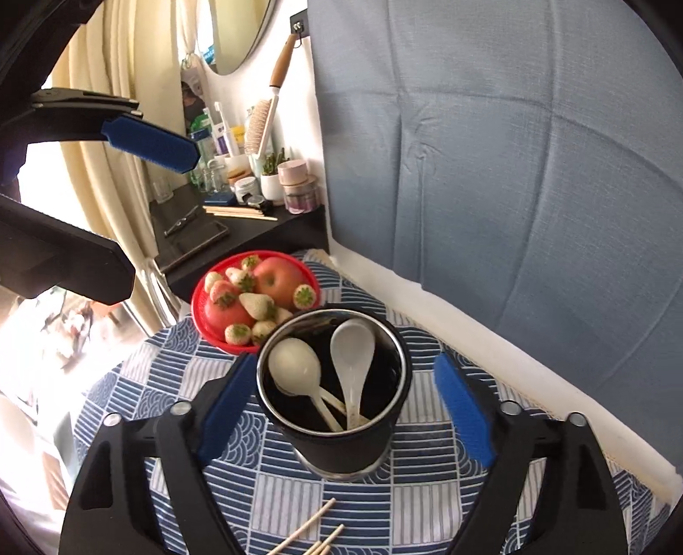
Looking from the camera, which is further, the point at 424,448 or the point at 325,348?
the point at 424,448

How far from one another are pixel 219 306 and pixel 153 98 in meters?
0.848

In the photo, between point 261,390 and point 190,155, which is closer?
point 190,155

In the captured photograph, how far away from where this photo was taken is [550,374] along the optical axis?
27.7cm

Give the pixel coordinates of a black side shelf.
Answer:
[239, 230]

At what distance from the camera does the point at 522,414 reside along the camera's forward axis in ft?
0.216

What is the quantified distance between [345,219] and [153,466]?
526 millimetres

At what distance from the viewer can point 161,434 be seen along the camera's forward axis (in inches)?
2.20

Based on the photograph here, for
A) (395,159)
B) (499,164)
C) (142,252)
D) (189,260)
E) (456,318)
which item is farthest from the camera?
(142,252)

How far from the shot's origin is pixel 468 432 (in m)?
0.074

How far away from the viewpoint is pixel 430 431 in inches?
10.13

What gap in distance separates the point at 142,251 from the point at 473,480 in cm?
110.6

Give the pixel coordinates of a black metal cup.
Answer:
(344, 451)

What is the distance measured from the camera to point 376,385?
0.212 metres

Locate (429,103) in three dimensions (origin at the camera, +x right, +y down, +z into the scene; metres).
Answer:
(0.104, -0.209, 0.256)

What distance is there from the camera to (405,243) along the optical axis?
411 millimetres

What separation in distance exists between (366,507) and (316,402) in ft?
0.468

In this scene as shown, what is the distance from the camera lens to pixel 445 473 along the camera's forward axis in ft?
0.705

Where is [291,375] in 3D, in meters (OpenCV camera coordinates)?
(-0.036, 0.071, 0.181)
